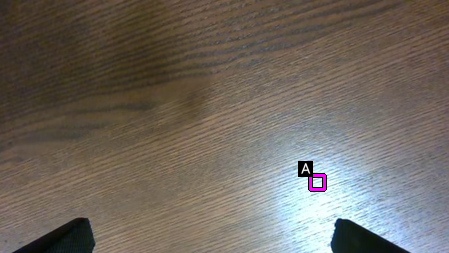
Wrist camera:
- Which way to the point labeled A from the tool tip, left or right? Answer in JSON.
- {"result": "right"}
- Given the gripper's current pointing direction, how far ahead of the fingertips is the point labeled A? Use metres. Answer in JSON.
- {"result_m": 0.080}
